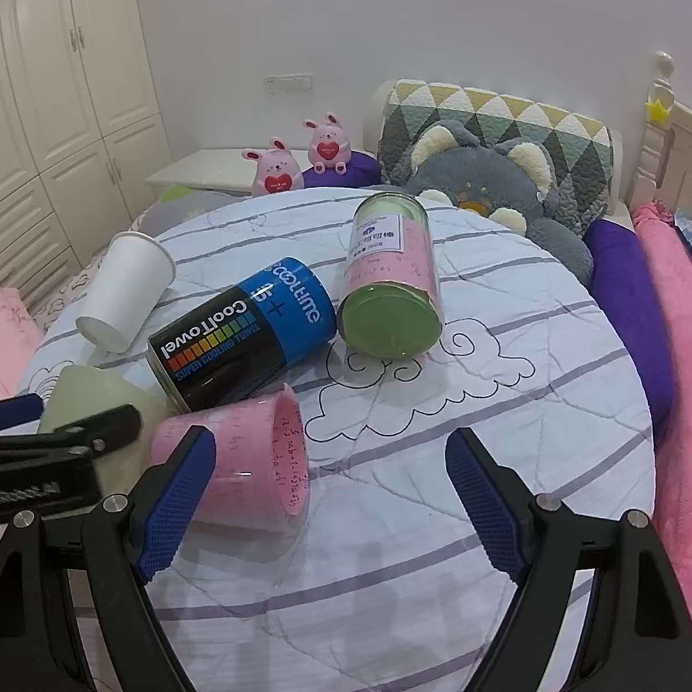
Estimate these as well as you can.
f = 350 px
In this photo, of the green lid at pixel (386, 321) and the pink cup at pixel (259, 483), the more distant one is the green lid.
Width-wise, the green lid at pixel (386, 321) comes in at 6 centimeters.
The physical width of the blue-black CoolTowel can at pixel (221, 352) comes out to 6 centimeters.
